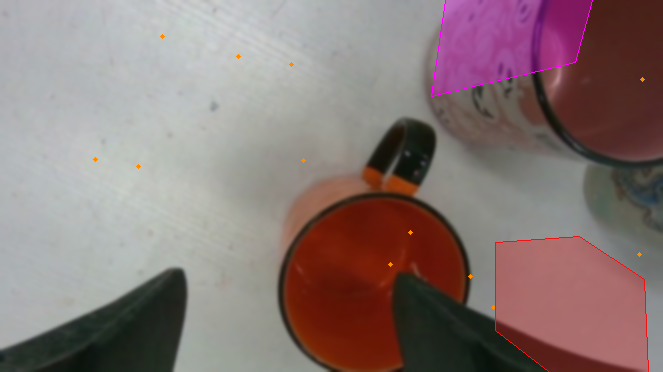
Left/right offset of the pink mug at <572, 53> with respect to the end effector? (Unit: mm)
Right 155 mm
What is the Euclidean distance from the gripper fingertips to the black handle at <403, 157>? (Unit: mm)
84 mm
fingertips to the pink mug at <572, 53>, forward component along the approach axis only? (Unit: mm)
147 mm
